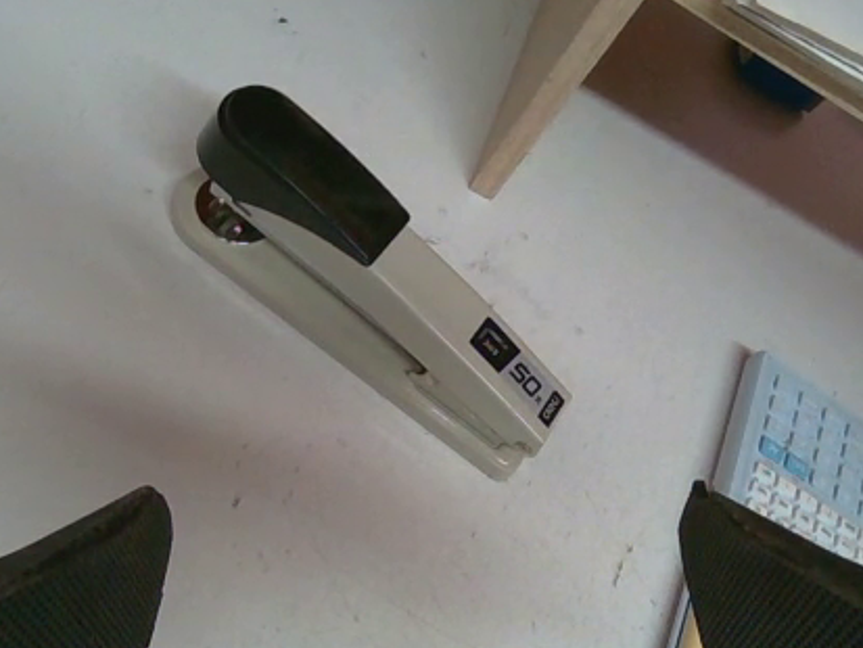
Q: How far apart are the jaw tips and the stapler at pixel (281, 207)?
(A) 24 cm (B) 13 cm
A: B
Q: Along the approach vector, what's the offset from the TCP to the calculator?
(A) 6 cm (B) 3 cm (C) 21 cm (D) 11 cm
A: D
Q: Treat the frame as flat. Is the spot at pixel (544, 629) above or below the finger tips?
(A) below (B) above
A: A
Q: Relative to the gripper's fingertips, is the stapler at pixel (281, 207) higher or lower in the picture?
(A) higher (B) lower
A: A
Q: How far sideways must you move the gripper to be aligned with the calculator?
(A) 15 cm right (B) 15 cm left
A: A
